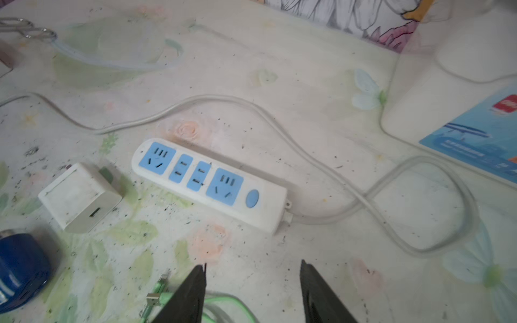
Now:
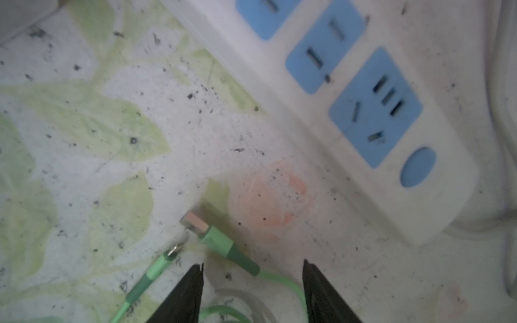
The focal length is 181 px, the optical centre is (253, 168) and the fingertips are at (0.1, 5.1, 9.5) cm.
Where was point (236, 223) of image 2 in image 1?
[193, 259]
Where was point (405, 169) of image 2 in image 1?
[247, 201]
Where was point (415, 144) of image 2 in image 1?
[247, 191]
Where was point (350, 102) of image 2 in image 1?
[213, 187]
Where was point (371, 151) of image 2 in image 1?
[228, 200]
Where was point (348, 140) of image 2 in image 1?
[216, 199]
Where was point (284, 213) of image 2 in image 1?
[217, 246]
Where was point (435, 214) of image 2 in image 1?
[271, 214]
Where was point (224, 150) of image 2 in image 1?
[182, 225]
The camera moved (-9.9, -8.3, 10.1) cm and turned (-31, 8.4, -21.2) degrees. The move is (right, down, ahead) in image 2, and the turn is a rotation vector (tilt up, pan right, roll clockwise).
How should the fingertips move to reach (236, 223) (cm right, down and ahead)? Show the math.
Match in image 1: (193, 259)
Lens distortion: small, but non-square pixels can throw off triangulation
Depth ≈ 10.6 cm
Right of the camera ≈ -1.0 cm
Down from the camera ≈ 3.0 cm
From the fingertips = (right, down, depth) - fingertips = (-1.0, 3.0, 10.6) - (0.1, 5.1, 9.5) = (-1.1, -2.1, 1.1) cm
Between the fingers? no
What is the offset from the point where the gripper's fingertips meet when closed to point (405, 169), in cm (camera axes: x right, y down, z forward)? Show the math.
Match in image 1: (247, 201)
Lens distortion: small
With the camera's turn undone = (247, 201) rotated by (31, -8.4, 21.2) degrees = (226, 91)
Parallax in x = 226 - 405 = -179 px
Pixels from centre = 226 - 253 = -27 px
Depth = (focal length * move right - pixels from centre * move ahead) / parallax = (181 * (-9.9) - (-27) * 10.1) / (-179) = (-1791.9 - (-272.7)) / (-179) = -1519.2 / (-179) = 8.5 cm
Right of the camera = (x - centre x) * depth / focal length = (405 - 253) * 8.5 / 181 = 7.1 cm
Down from the camera = (y - centre y) * depth / focal length = (169 - 168) * 8.5 / 181 = 0.0 cm
From the fingertips = (right, down, depth) - fingertips = (7.1, 0.0, 8.5) - (0.1, 5.1, 9.5) = (7.0, -5.1, -1.0) cm
Between the fingers? no
